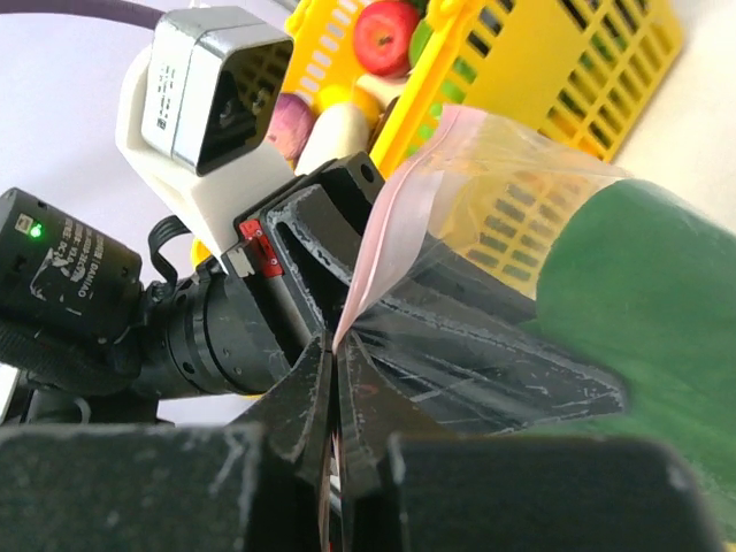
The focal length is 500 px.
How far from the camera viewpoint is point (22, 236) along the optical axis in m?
0.183

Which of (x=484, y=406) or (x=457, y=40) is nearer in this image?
(x=484, y=406)

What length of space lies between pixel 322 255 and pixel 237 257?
27 mm

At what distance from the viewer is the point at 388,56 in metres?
0.499

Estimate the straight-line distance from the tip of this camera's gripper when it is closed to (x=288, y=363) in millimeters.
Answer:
29

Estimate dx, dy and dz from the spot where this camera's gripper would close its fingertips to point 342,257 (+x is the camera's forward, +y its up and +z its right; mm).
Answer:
(10, 25, 1)

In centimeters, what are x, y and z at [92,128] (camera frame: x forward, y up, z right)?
(70.1, 21.6, -40.3)

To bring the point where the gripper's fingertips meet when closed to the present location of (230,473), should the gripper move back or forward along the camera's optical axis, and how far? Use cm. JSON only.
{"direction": "back", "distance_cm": 11.8}

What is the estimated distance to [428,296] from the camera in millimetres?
160

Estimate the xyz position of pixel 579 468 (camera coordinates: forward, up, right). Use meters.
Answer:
(0.032, -0.012, 0.014)

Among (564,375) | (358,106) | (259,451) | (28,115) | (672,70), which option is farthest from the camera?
(28,115)

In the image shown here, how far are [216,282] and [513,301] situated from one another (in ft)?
0.375

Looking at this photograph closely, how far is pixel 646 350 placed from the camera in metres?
0.166

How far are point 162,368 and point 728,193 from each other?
0.396 metres

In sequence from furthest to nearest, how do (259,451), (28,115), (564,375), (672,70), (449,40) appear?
(28,115), (672,70), (449,40), (564,375), (259,451)

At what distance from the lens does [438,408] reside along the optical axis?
0.560ft

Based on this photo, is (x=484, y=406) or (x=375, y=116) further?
(x=375, y=116)

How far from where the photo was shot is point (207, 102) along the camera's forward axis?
0.469 feet

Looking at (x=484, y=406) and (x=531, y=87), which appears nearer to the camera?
(x=484, y=406)

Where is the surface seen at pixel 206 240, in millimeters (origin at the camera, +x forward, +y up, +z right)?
(161, 12, -53)

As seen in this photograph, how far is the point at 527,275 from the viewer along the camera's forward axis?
0.167 m

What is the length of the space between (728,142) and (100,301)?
0.434 metres

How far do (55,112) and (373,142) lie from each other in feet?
1.609

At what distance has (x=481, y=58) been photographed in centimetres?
32.8

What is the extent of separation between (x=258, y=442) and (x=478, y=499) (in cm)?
1.5

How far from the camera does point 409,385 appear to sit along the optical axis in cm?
16.9

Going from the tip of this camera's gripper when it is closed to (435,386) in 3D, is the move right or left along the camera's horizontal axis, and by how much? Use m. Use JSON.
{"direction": "right", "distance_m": 0.032}
